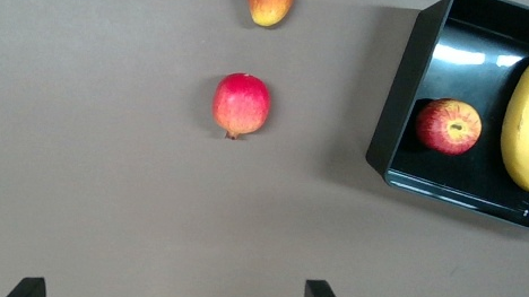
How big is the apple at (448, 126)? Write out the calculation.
True size ≈ 6.8 cm
Endpoints: (442, 153), (455, 100)
Size in pixels = √((455 − 442)² + (153 − 100)²) = 55 px
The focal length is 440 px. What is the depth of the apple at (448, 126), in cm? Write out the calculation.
Distance from the camera = focal length × true size / size in pixels = 440 × 6.8 / 55 = 54.4 cm
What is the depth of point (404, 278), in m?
0.649
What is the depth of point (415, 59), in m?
0.547
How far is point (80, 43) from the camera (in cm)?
61.2
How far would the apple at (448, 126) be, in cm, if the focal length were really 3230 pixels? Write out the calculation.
Distance from the camera = focal length × true size / size in pixels = 3230 × 6.8 / 55 = 399.3 cm
